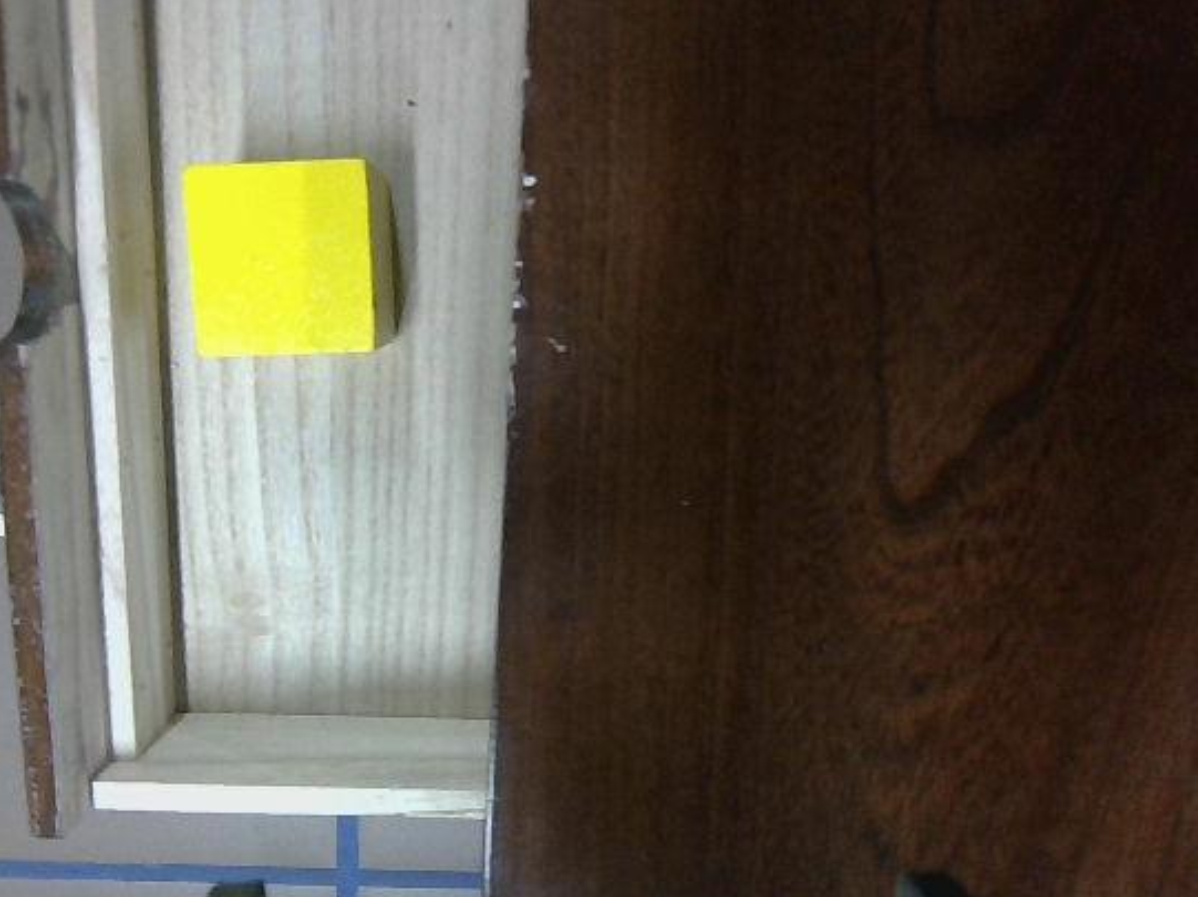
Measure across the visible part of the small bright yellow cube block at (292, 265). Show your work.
Physical size: about 5.1 cm
Edge pixels: (287, 159), (298, 356)
Size in pixels = sqrt((298 - 287)^2 + (356 - 159)^2) = 197 px
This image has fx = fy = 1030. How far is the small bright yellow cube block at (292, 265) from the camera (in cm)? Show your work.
Distance from the camera = focal length * physical size / size in pixels = 1030 * 5.1 / 197 = 26.7 cm
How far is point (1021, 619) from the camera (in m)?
0.261
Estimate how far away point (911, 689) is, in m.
0.265
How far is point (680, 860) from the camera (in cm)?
27.4
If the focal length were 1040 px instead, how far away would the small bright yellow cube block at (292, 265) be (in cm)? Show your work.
Distance from the camera = focal length * physical size / size in pixels = 1040 * 5.1 / 197 = 26.9 cm
